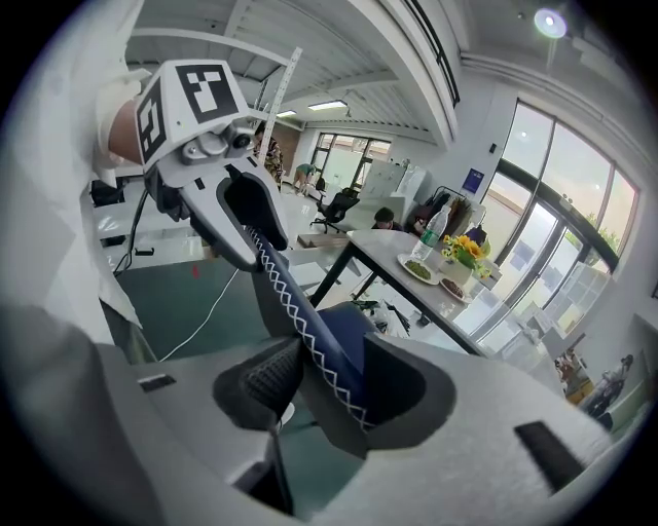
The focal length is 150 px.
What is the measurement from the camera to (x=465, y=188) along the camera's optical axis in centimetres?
237.0

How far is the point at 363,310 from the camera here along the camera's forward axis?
1.164 m

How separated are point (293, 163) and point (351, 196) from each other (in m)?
4.803

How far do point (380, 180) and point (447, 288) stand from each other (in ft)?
11.808

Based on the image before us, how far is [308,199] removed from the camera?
4997mm

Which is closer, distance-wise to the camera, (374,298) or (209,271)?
(209,271)

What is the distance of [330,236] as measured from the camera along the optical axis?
9.366 ft

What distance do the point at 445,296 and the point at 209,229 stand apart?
544mm

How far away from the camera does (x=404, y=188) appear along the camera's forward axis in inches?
116.75

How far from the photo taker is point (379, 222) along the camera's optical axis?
1.766 meters

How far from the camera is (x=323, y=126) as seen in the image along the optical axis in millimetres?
4731

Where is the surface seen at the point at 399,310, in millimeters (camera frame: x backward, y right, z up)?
(-1437, 695, -519)

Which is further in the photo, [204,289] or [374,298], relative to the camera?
[374,298]

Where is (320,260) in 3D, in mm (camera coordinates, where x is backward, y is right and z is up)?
(-1735, -108, -16)

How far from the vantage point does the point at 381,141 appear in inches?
145.44

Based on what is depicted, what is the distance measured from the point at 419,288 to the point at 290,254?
1.449 m

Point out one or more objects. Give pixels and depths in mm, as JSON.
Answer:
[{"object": "backrest", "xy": [294, 312], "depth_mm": 106}]

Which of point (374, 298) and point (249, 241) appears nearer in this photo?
point (249, 241)
